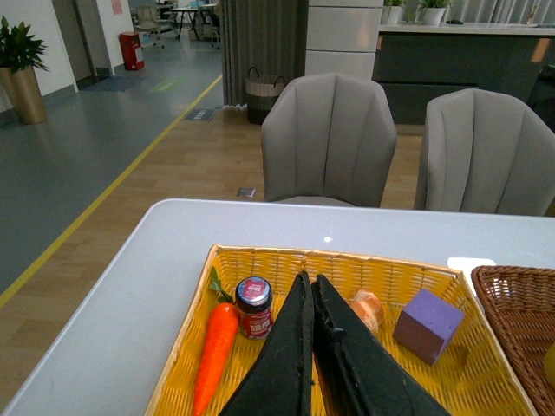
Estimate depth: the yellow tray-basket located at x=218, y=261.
Roughly 0.523 m
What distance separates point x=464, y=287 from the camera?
Roughly 0.488 m
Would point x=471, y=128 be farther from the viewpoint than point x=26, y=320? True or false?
False
